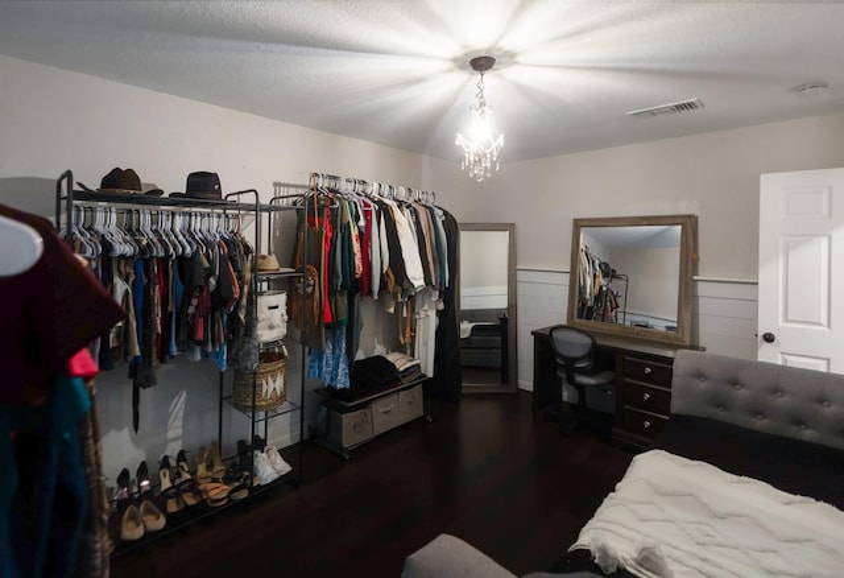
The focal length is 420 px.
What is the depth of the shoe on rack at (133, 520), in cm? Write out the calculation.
Endpoints: (132, 504), (132, 541)
Actual span ≈ 18.0 cm
Span in pixels = 541 − 504 = 37 px
Depth = focal length × actual span / span in pixels = 420 × 18.0 / 37 = 204.3 cm
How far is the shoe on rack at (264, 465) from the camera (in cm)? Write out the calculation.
Endpoints: (262, 451), (262, 485)
Actual span ≈ 20.7 cm
Span in pixels = 485 − 451 = 34 px
Depth = focal length × actual span / span in pixels = 420 × 20.7 / 34 = 255.7 cm
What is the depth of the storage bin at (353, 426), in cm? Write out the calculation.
Endpoints: (327, 429), (372, 428)
Actual span ≈ 32.4 cm
Span in pixels = √((372 − 327)² + (429 − 428)²) = 45 px
Depth = focal length × actual span / span in pixels = 420 × 32.4 / 45 = 302.4 cm
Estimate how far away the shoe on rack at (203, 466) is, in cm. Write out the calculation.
Endpoints: (202, 446), (202, 482)
Actual span ≈ 21.0 cm
Span in pixels = 482 − 446 = 36 px
Depth = focal length × actual span / span in pixels = 420 × 21.0 / 36 = 245.0 cm
